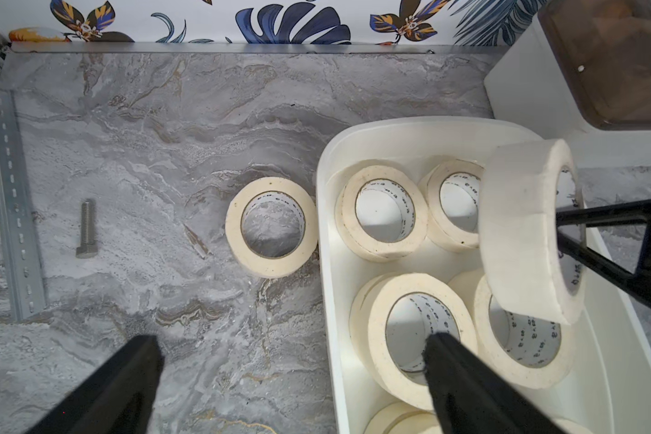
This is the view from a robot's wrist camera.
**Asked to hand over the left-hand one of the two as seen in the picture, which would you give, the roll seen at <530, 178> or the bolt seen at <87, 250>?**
the bolt

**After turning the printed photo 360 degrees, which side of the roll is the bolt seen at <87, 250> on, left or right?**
left

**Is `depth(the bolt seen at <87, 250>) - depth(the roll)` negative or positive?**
positive

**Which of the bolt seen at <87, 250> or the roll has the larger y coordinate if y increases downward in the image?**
the bolt

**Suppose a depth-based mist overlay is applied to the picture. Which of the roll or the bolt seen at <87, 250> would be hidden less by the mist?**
the roll

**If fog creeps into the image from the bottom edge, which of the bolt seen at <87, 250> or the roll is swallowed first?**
the bolt

